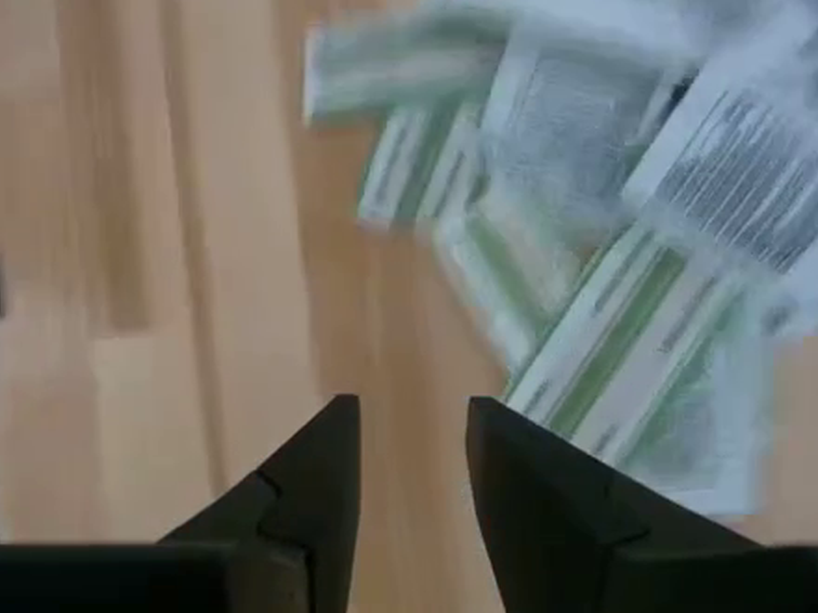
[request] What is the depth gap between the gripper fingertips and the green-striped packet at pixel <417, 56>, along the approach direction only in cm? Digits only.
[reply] 10.8
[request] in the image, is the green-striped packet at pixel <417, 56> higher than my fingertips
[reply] yes
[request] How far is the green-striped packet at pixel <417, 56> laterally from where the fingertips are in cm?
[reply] 0.8 right
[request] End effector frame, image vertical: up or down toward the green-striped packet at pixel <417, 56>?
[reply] up
